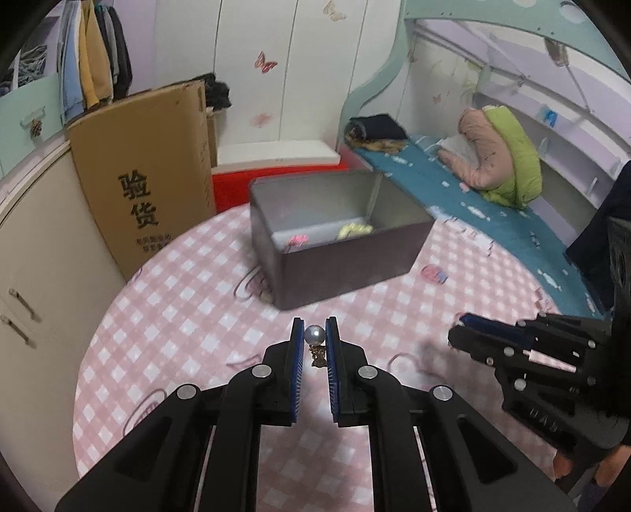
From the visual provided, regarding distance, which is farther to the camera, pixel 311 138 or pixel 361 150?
pixel 311 138

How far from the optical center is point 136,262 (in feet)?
2.609

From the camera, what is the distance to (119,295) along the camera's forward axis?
17.6 centimetres

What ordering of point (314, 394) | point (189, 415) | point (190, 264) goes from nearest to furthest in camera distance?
point (189, 415) < point (314, 394) < point (190, 264)

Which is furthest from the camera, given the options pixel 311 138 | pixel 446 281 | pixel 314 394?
pixel 311 138

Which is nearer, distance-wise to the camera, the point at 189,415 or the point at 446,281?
the point at 189,415

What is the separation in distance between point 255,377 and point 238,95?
4.732 ft

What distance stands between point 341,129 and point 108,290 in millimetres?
1534

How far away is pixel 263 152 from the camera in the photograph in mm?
1204

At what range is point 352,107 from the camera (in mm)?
1310

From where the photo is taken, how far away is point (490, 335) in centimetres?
11.9

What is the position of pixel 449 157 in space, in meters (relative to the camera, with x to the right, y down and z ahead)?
(0.836, -0.625, 1.278)

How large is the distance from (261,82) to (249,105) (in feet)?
0.508

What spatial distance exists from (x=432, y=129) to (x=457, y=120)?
0.291m

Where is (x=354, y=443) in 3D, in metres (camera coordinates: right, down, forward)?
(0.025, 0.121, 0.123)

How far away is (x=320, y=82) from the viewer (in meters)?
1.171

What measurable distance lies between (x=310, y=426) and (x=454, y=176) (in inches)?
60.68

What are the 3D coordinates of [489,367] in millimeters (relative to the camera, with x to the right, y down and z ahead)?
(158, 100, 164)

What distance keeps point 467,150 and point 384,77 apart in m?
0.687

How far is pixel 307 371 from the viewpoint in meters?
0.159

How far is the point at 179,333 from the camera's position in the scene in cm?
16.4

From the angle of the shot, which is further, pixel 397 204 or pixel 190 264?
pixel 397 204

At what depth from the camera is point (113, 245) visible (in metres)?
0.704
